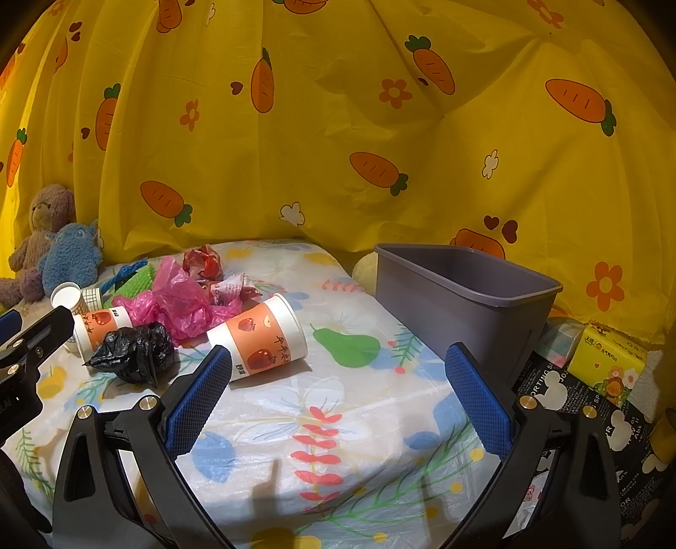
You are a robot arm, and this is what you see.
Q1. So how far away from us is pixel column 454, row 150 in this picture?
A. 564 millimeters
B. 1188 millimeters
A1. A. 564 millimeters

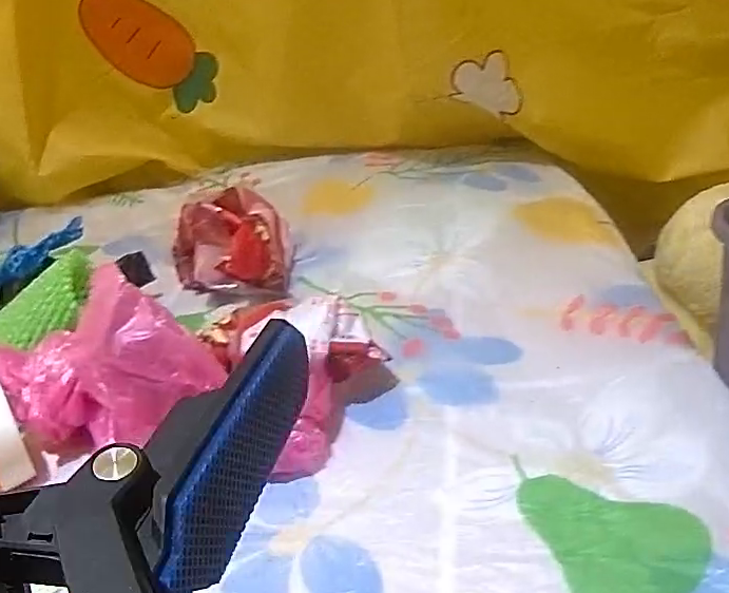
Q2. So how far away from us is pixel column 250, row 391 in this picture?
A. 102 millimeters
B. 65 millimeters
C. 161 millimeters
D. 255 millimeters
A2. A. 102 millimeters

